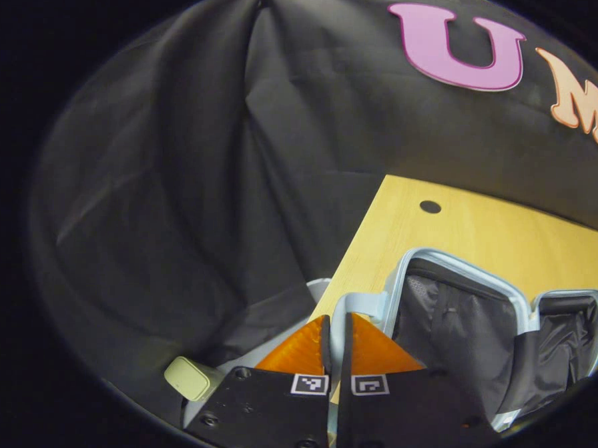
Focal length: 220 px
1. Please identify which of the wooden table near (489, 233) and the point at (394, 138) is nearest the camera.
wooden table near (489, 233)
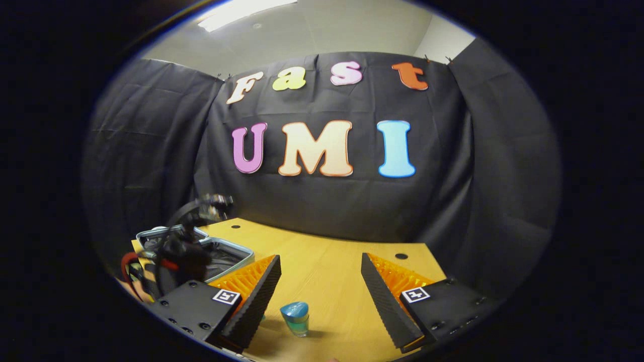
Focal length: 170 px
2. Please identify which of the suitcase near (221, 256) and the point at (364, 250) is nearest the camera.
suitcase near (221, 256)
